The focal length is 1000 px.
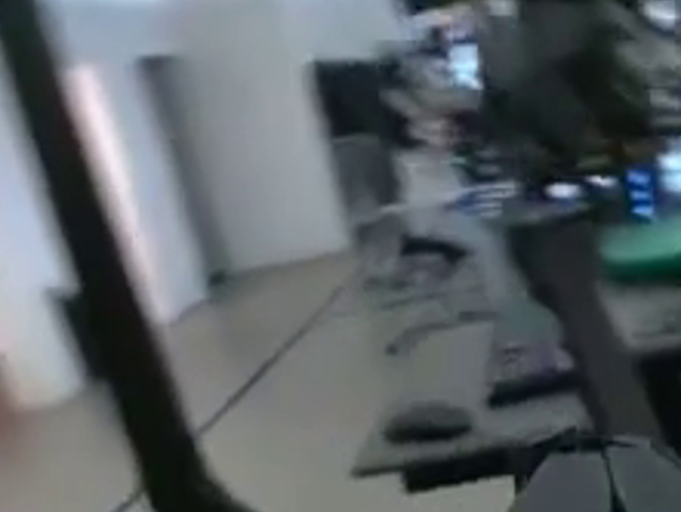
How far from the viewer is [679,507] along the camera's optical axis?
82 mm

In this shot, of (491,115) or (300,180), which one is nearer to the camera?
(491,115)

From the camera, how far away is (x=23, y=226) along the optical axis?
233.07 inches

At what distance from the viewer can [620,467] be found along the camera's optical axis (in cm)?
9.4

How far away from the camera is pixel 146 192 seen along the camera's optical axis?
6.467 metres

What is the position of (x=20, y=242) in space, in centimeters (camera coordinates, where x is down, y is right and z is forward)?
(-6.6, -171.9, 588.9)

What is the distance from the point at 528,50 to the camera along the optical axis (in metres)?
0.460

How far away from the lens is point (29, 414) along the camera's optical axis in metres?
6.008

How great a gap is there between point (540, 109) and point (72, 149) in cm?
41.9

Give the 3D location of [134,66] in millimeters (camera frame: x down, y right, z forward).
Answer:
(-1146, -1210, 6446)

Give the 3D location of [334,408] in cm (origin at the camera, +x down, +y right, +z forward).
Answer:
(69.4, -1.0, 457.1)

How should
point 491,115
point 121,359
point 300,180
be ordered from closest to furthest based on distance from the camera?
point 491,115
point 121,359
point 300,180

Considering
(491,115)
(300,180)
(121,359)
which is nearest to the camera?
(491,115)

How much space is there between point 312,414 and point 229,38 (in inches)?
110.18

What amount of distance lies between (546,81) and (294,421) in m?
4.229

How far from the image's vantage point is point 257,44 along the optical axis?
20.909 ft

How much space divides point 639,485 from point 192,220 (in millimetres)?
6660

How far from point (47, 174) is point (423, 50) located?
0.358 meters

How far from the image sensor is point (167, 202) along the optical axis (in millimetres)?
6585

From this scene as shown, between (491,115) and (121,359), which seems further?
(121,359)

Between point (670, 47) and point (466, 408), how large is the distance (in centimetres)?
91.5

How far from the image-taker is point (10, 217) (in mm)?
5868
